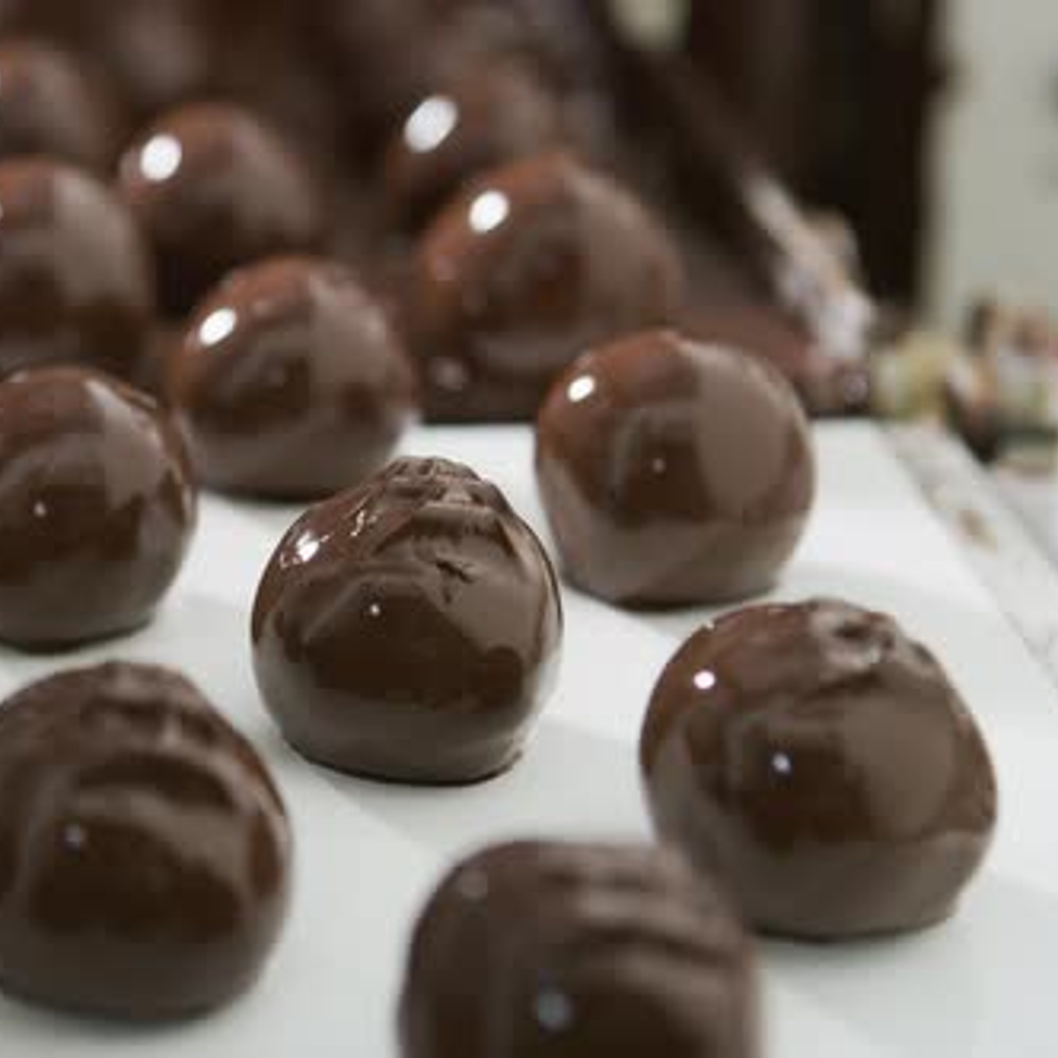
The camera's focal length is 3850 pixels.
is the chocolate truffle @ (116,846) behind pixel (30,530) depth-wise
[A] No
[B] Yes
[A]
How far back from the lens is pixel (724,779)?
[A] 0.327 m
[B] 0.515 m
[A]
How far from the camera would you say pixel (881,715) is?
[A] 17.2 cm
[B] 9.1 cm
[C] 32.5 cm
[C]
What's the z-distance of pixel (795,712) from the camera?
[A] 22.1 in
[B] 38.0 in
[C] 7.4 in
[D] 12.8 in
[D]
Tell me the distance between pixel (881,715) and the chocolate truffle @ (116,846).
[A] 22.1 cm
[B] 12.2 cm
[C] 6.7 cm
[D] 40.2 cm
[C]
